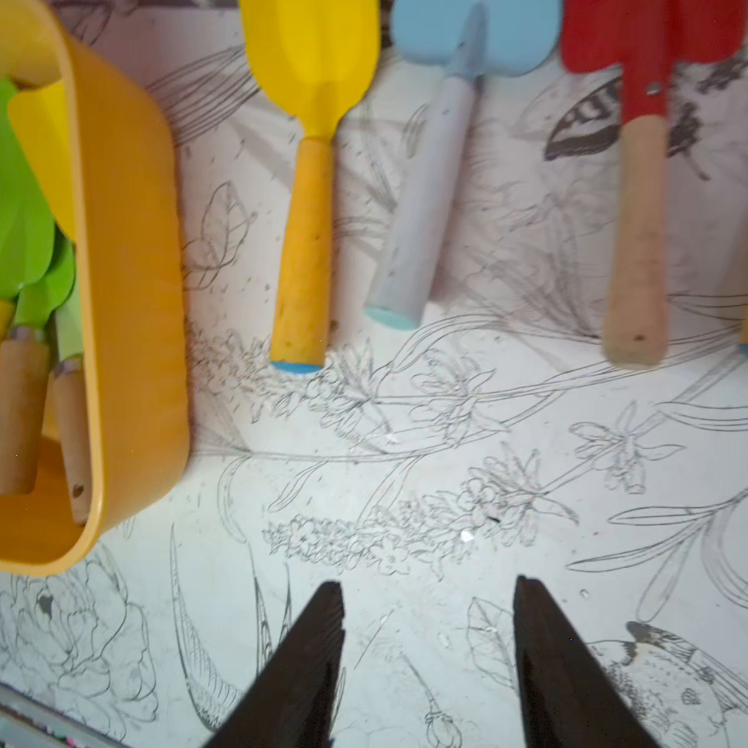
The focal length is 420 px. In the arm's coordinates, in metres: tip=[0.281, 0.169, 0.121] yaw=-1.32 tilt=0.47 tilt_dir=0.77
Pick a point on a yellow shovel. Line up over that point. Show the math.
Yellow shovel: at (312, 42)
Where the gripper would land: (489, 464)
Offset right in the image ≈ -0.087 m
Offset up in the image ≈ 0.191 m
Image right, in the arm's axes = (cos(yaw), sin(yaw)) = (cos(-1.32), sin(-1.32)) = (0.248, -0.969)
Image up, in the arm's axes = (-sin(yaw), cos(yaw)) = (0.969, 0.248)
Move = offset right × image right + offset up × image up = -0.087 × (0.248, -0.969) + 0.191 × (0.969, 0.248) = (0.164, 0.132) m
Goal = tip + move = (0.281, 0.169) + (0.164, 0.132) = (0.445, 0.301) m
Distance to move = √(0.164² + 0.132²) = 0.211 m
Already lined up (within 0.02 m)? 0.211 ≥ 0.02, so no
